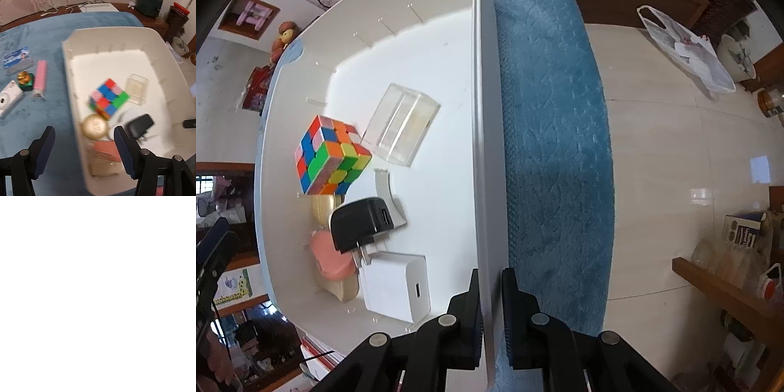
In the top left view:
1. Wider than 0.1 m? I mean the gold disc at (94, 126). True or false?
false
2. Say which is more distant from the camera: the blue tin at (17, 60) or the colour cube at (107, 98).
The blue tin is more distant.
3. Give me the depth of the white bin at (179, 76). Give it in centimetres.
20.4 cm or so.
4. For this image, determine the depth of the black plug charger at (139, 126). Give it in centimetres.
Roughly 20.4 cm from the viewpoint.
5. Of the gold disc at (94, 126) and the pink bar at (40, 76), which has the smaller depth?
Closer: the gold disc
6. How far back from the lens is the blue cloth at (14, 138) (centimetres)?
Depth: 24.0 cm.
